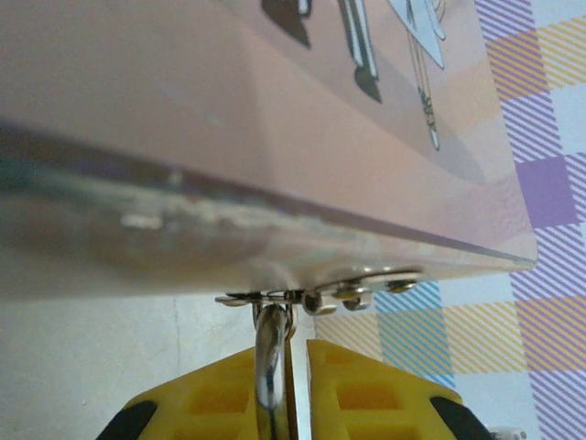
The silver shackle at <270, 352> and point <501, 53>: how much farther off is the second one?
16.3 in
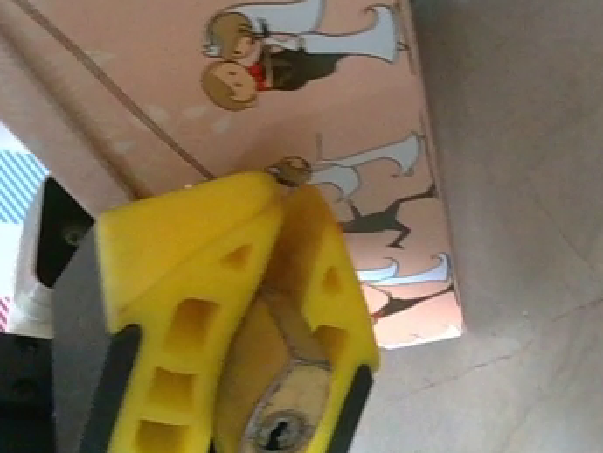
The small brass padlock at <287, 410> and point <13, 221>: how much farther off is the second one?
26.9 in
